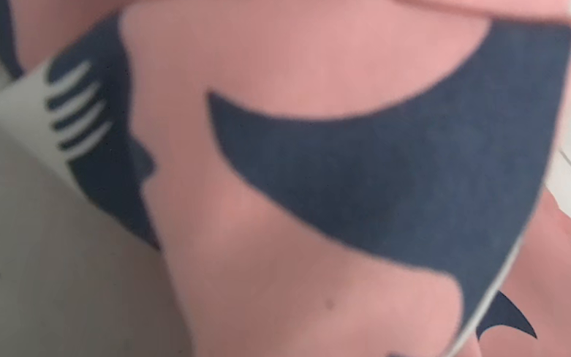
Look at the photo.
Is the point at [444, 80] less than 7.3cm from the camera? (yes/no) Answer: Yes.
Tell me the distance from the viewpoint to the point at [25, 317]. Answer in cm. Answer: Around 9.4cm.
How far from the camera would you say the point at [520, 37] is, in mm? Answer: 48mm.
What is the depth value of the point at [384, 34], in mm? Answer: 48mm.
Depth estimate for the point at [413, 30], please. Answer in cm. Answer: The point at [413, 30] sits about 4.8cm away.
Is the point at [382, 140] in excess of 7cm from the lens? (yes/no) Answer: No.
